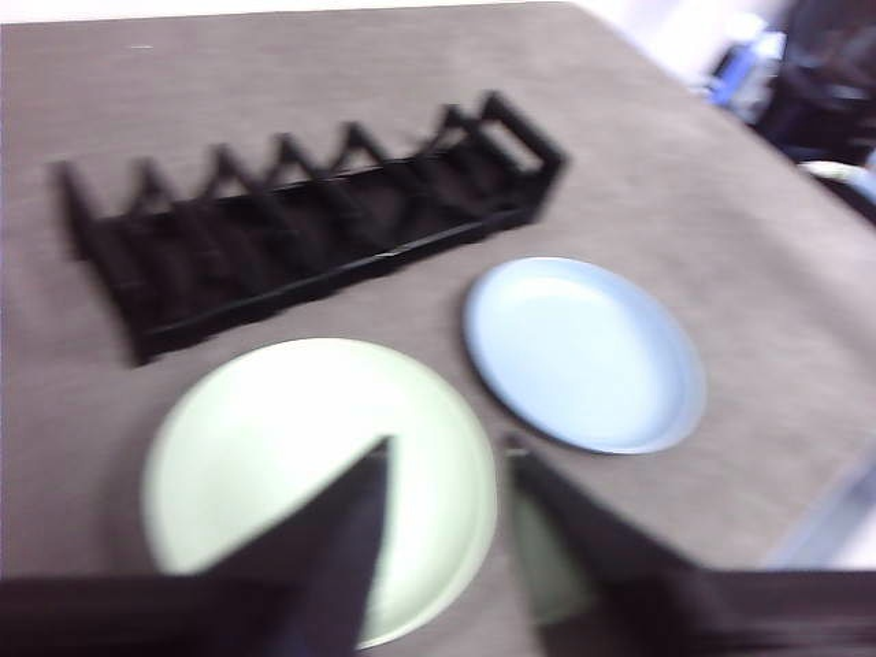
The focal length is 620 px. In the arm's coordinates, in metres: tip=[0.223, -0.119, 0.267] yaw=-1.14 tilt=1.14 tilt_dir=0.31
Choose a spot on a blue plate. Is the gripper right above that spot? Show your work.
Blue plate: pixel (585, 351)
Going straight down, the gripper lands: below the picture
Error right in the picture: about 0.185 m
Error up in the picture: about 0.283 m
Picture right, in the arm's axes = (cos(yaw), sin(yaw)) = (cos(-1.14), sin(-1.14)) = (0.418, -0.909)
Picture up, in the arm's axes = (-sin(yaw), cos(yaw)) = (0.909, 0.418)
Move = error right * picture right + error up * picture up = 0.185 * (0.418, -0.909) + 0.283 * (0.909, 0.418) = (0.335, -0.050) m
Goal = tip + move = (0.223, -0.119) + (0.335, -0.050) = (0.558, -0.169) m
Distance to move = sqrt(0.335^2 + (-0.050)^2) = 0.339 m
Lined up (within 0.02 m)? 0.339 >= 0.02, so no
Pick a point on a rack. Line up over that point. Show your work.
Rack: pixel (308, 219)
Going straight down, the gripper lands: below the picture
Error right in the picture: about -0.062 m
Error up in the picture: about 0.352 m
Picture right, in the arm's axes = (cos(yaw), sin(yaw)) = (cos(-1.14), sin(-1.14)) = (0.418, -0.909)
Picture up, in the arm's axes = (-sin(yaw), cos(yaw)) = (0.909, 0.418)
Move = error right * picture right + error up * picture up = -0.062 * (0.418, -0.909) + 0.352 * (0.909, 0.418) = (0.294, 0.203) m
Goal = tip + move = (0.223, -0.119) + (0.294, 0.203) = (0.517, 0.084) m
Distance to move = sqrt(0.294^2 + 0.203^2) = 0.357 m
Already lined up (within 0.02 m)? 0.357 >= 0.02, so no
